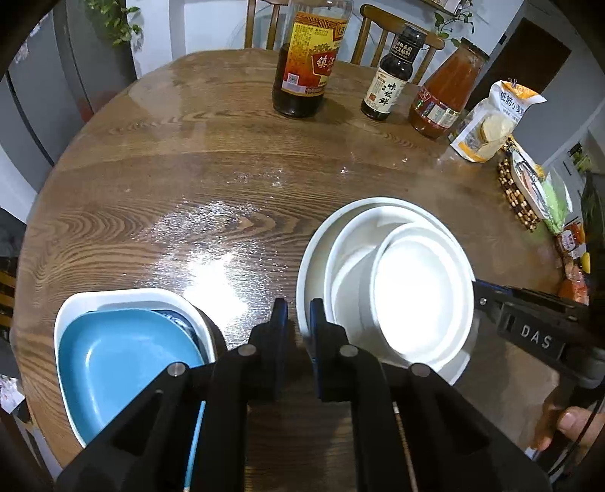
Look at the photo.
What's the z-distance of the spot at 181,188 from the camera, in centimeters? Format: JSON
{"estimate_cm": 19.0}

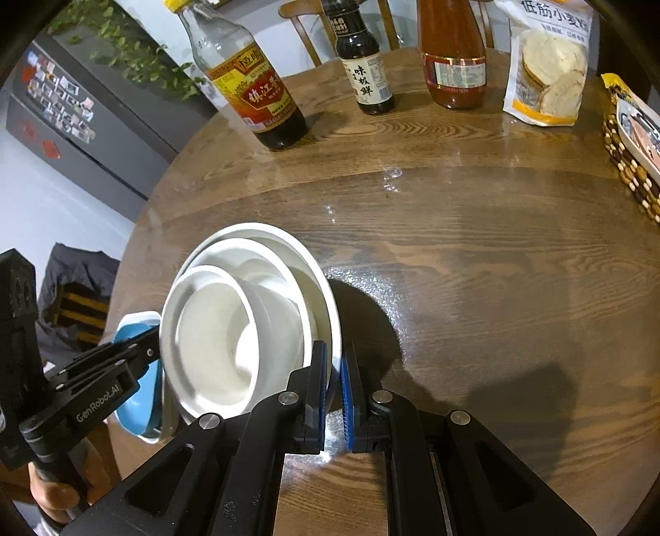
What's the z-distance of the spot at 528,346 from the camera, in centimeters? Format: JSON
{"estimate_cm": 12.7}

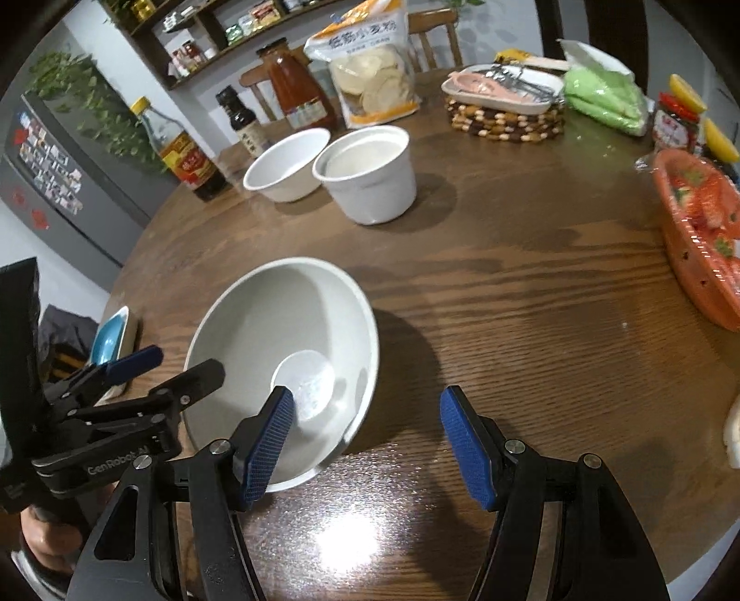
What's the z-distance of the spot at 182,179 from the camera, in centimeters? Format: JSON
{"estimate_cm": 37.4}

